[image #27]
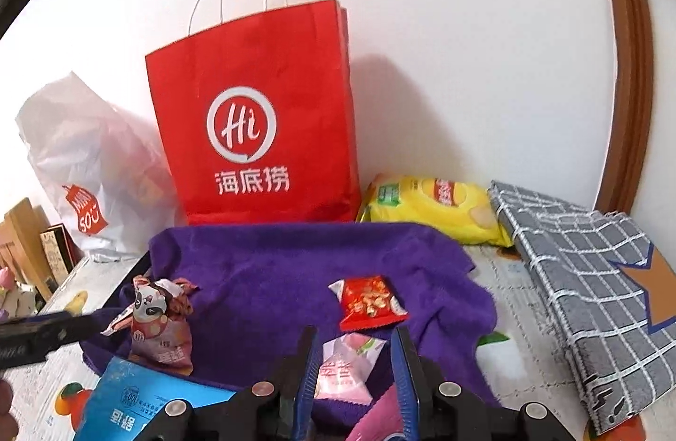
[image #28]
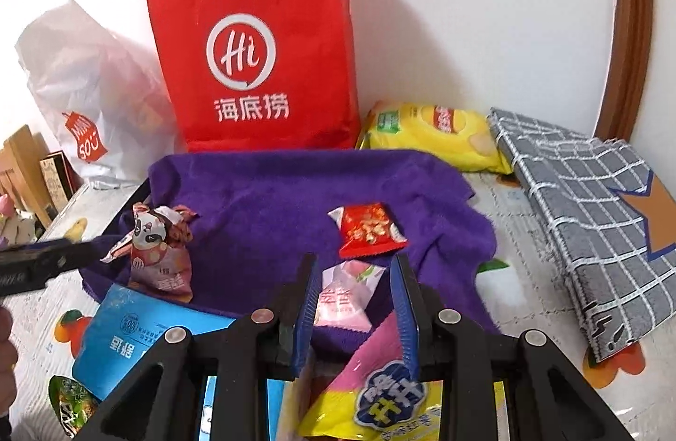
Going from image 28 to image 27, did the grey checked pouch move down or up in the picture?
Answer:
down
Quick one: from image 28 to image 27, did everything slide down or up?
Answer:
down
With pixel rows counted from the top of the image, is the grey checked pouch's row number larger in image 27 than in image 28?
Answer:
yes
